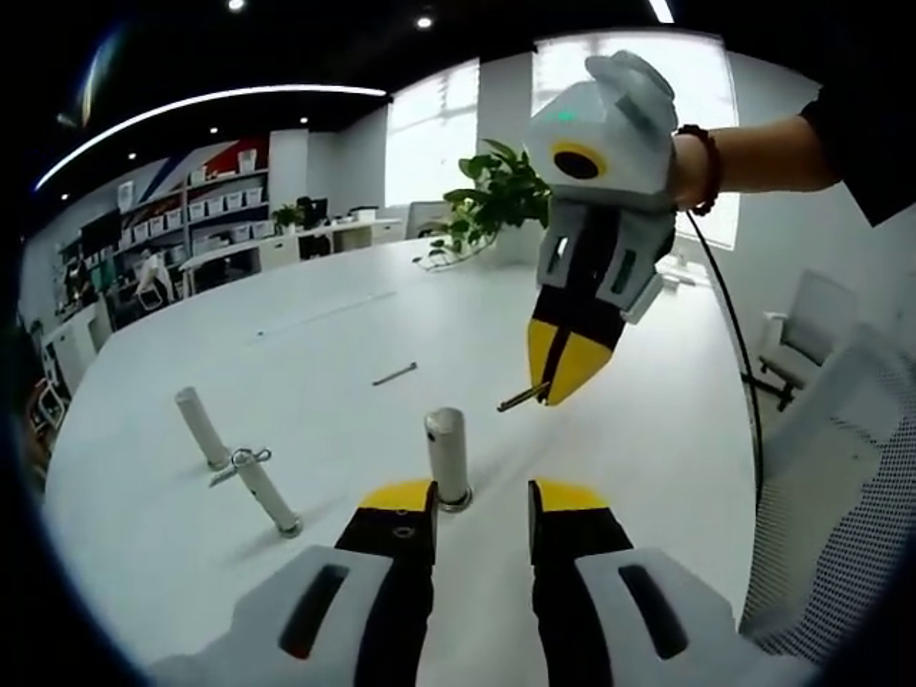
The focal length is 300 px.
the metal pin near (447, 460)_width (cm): 2
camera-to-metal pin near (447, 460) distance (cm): 14
